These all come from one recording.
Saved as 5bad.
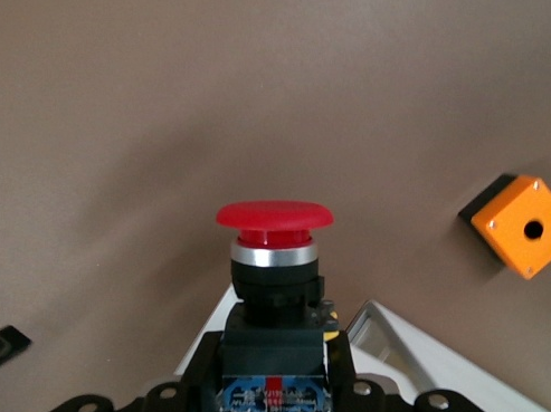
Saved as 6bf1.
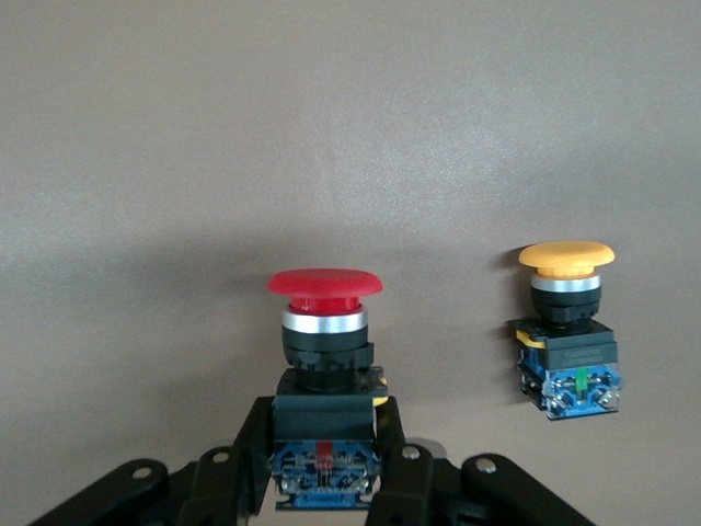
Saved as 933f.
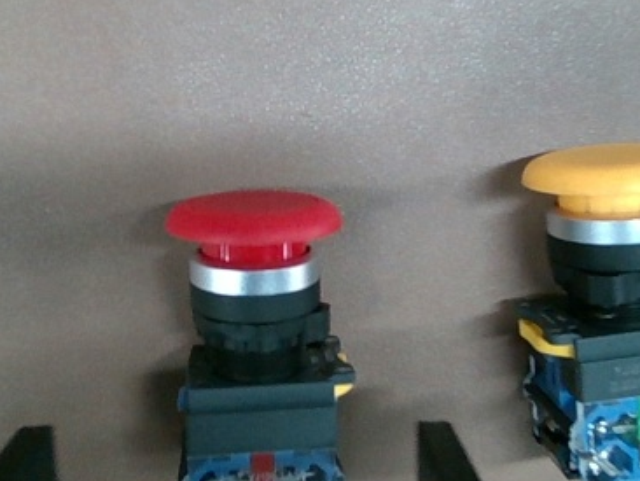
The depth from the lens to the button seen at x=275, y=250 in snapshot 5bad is 13.5 centimeters.
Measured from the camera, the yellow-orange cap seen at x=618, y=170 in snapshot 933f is 15.0 centimeters away.
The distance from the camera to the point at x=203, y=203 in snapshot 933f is 15.5 centimeters.
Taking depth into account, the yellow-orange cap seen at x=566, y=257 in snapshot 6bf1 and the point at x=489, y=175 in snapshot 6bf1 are 5.2 centimeters apart.
